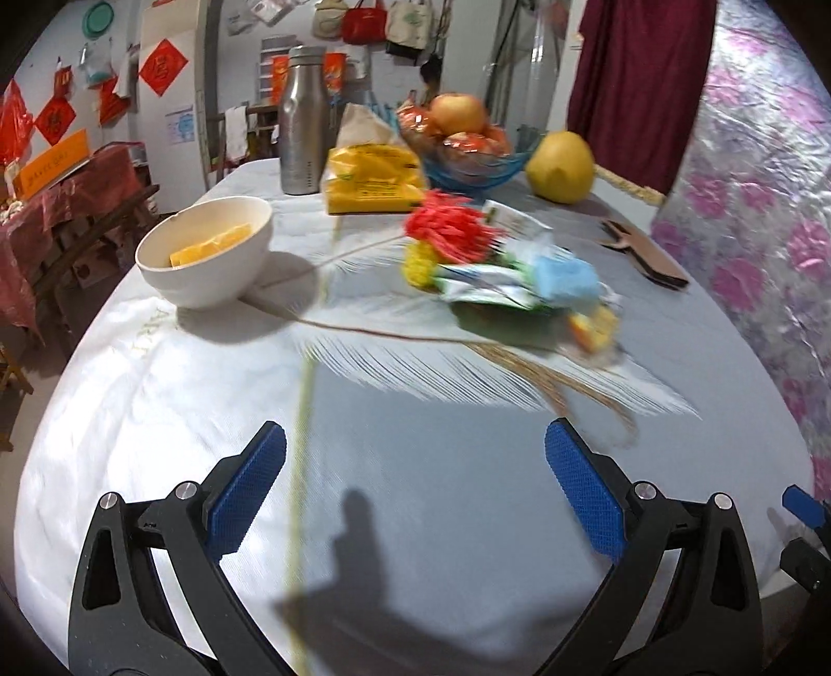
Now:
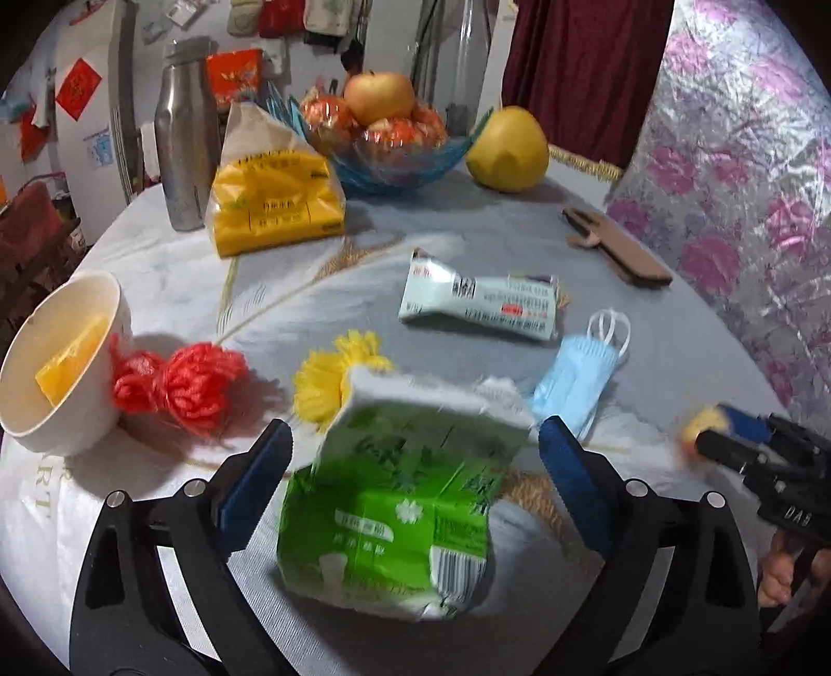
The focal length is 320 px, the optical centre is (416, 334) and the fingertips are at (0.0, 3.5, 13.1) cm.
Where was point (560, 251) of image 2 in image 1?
[594, 248]
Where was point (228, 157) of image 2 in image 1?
[343, 142]
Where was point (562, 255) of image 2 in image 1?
[595, 251]
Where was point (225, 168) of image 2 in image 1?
[340, 150]
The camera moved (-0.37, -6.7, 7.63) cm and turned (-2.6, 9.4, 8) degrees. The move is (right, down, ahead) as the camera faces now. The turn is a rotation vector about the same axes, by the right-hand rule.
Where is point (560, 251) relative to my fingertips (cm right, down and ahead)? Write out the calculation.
Same point in image 1: (594, 248)
Lens distortion: too large to triangulate
Estimated depth ≈ 31.0 cm
Right of the camera ≈ 15.4 cm
Down from the camera ≈ -8.8 cm
From the fingertips = (right, down, depth) - fingertips = (15.4, -8.8, 31.0) - (0.0, 3.5, 13.1) = (15.4, -12.3, 17.9) cm
Between the fingers? no
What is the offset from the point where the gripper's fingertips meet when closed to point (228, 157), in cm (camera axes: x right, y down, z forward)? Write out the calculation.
Same point in image 1: (343, 142)
Lens distortion: too large to triangulate
Estimated depth ≈ 20.9 cm
Right of the camera ≈ -16.2 cm
Down from the camera ≈ -15.2 cm
From the fingertips = (right, down, depth) - fingertips = (-16.2, -15.2, 20.9) - (0.0, 3.5, 13.1) = (-16.2, -18.7, 7.8) cm
Between the fingers? no
